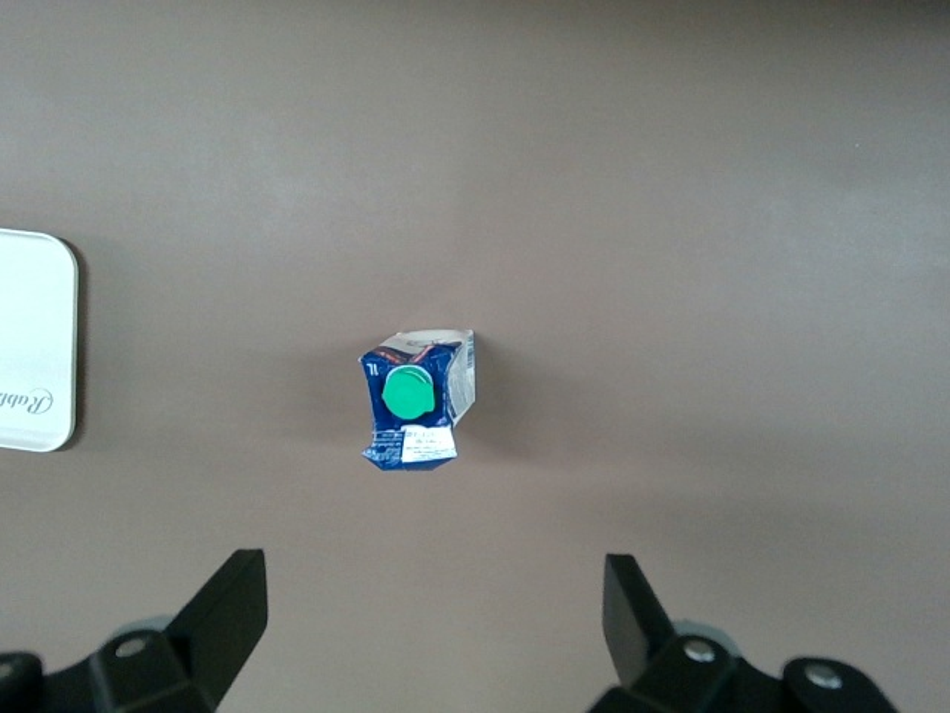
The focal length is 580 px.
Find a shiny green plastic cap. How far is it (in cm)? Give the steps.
Location: (408, 394)
Opposite edges: (408, 366), (408, 419)
Apparent size = 419 - 366 = 53 px
True size ≈ 3.4 cm
Distance from the camera = focal length · true size / apparent size = 580 · 3.4 / 53 = 37.2 cm
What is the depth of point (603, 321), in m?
0.548
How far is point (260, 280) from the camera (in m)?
0.558
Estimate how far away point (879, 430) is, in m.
0.549
